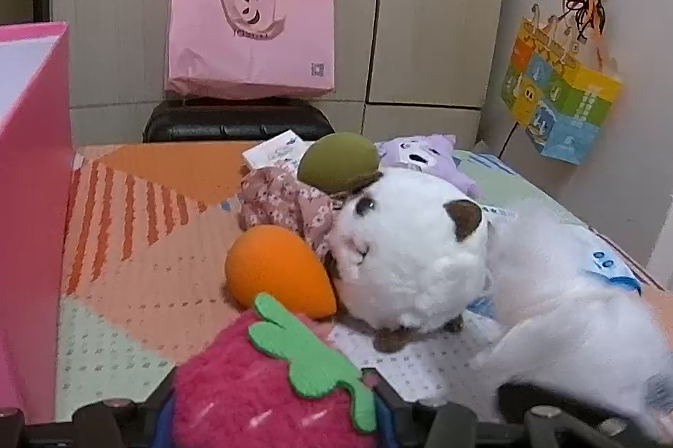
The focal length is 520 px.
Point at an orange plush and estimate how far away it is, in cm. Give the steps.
Position in the image: (266, 259)
Opposite edges: (226, 261), (328, 277)
Size in the image = √((328 - 226)² + (277 - 261)²) = 103 px
True size ≈ 4.6 cm
Distance = focal length · true size / size in the image = 520 · 4.6 / 103 = 23.2 cm
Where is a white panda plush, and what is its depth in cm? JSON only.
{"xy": [405, 263], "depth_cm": 20.6}
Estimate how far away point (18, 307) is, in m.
0.140
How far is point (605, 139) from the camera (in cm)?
82.8
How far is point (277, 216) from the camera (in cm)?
26.9
